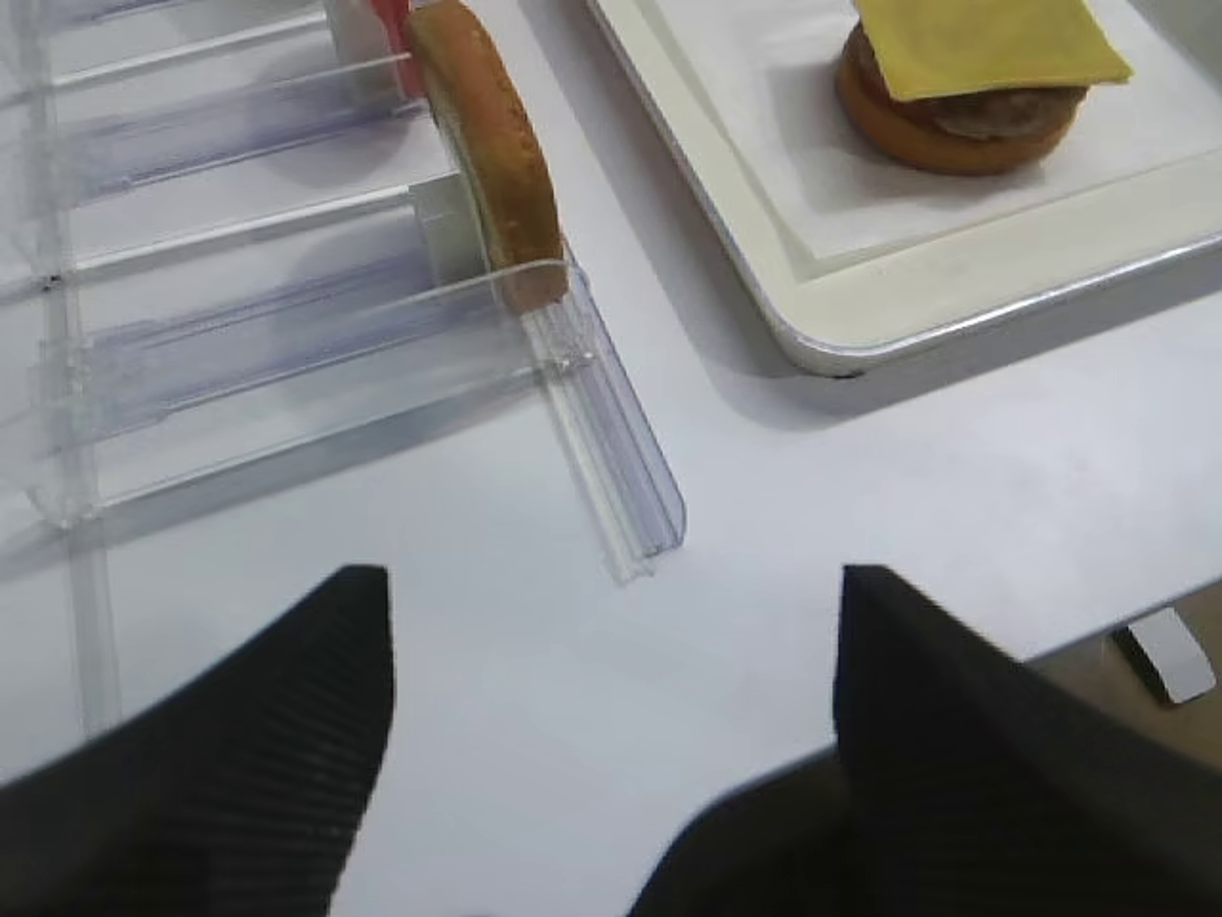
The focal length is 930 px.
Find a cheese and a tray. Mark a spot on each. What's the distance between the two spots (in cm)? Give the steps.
Cheese: pixel (936, 46), depth ≈ 34.2 cm
Tray: pixel (842, 316), depth ≈ 32.4 cm
Offset across the image ≈ 10.6 cm
Depth offset = 34.2 - 32.4 = 1.8 cm
Straight-line distance = sqrt(offset across the image^2 + depth offset^2) = sqrt(10.6^2 + 1.8^2) = 10.8 cm
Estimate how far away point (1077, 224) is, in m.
0.35
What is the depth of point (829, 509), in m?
0.30
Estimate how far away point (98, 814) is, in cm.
6.4
